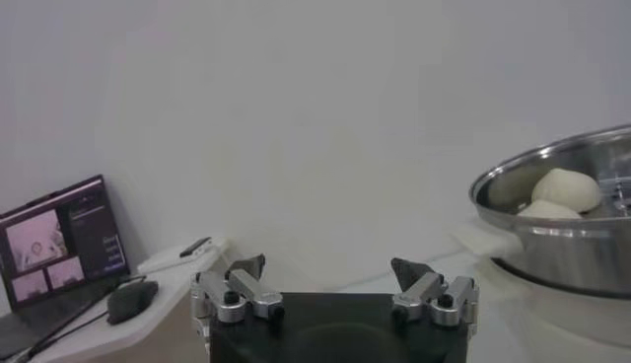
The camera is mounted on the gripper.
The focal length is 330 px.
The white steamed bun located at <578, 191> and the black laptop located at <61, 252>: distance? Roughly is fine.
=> ~41 inches
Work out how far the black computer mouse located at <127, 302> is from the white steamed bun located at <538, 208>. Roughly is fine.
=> ~23 inches
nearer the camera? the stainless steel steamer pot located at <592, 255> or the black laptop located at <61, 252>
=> the stainless steel steamer pot
